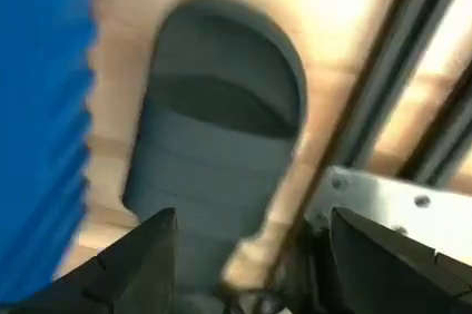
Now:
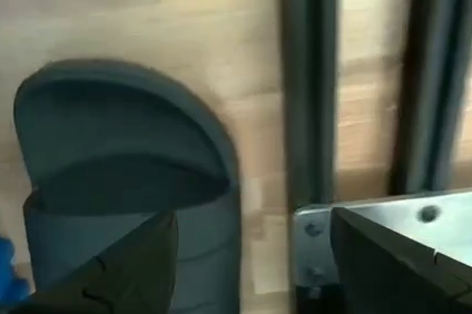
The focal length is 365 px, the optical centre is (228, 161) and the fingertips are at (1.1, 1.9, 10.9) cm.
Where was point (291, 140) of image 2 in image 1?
[351, 115]
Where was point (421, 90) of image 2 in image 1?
[462, 109]
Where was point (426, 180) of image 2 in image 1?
[431, 178]
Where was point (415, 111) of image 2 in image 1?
[448, 125]
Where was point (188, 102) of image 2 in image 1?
[296, 63]
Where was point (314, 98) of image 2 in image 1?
[387, 87]
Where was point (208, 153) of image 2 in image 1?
[290, 104]
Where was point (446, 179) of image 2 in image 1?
[445, 182]
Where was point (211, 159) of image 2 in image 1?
[290, 110]
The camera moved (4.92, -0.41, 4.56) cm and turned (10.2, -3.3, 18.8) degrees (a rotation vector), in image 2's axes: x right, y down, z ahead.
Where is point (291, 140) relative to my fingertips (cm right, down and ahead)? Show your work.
Match in image 1: (351, 115)
Lens distortion: small
With the camera's turn undone = (351, 115) rotated by (-10.2, 3.3, -18.8) degrees = (361, 138)
Shift in x = 361 - 291 = 70 px
Pixels from centre = 361 - 228 = 133 px
Depth = (focal length * move right - pixels from centre * move ahead) / shift = (365 * 4.92 - 133 * 4.56) / 70 = (1795.8 - 606.48) / 70 = 1189.32 / 70 = 17.0 cm
Right of the camera = (x - centre x) * depth / focal length = (291 - 228) * 17.0 / 365 = 2.9 cm
Down from the camera = (y - centre y) * depth / focal length = (140 - 161) * 17.0 / 365 = -1.0 cm
From the fingertips = (right, down, depth) - fingertips = (2.9, -1.0, 17.0) - (1.1, 1.9, 10.9) = (1.8, -2.9, 6.1) cm
Between the fingers? no
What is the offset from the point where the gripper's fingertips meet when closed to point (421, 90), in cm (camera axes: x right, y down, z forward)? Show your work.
Match in image 1: (462, 109)
Lens distortion: small
With the camera's turn undone = (462, 109) rotated by (-10.2, 3.3, -18.8) degrees = (466, 96)
Shift in x = 466 - 421 = 45 px
Pixels from centre = 466 - 228 = 238 px
Depth = (focal length * move right - pixels from centre * move ahead) / shift = (365 * 4.92 - 238 * 4.56) / 45 = (1795.8 - 1085.28) / 45 = 710.52 / 45 = 15.8 cm
Right of the camera = (x - centre x) * depth / focal length = (421 - 228) * 15.8 / 365 = 8.4 cm
Down from the camera = (y - centre y) * depth / focal length = (90 - 161) * 15.8 / 365 = -3.1 cm
From the fingertips = (right, down, depth) - fingertips = (8.4, -3.1, 15.8) - (1.1, 1.9, 10.9) = (7.3, -5.0, 4.9) cm
Between the fingers? no
